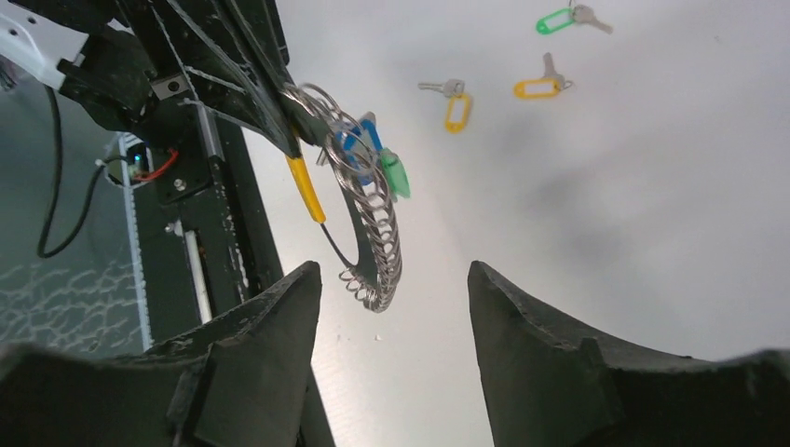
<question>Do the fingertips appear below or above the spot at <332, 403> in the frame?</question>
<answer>Above.</answer>
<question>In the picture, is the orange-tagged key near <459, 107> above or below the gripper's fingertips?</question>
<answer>Above.</answer>
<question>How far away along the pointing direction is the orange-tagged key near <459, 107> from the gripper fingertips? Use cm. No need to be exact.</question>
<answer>31 centimetres.</answer>
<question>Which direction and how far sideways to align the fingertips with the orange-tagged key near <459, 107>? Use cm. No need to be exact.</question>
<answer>Right by 7 centimetres.</answer>
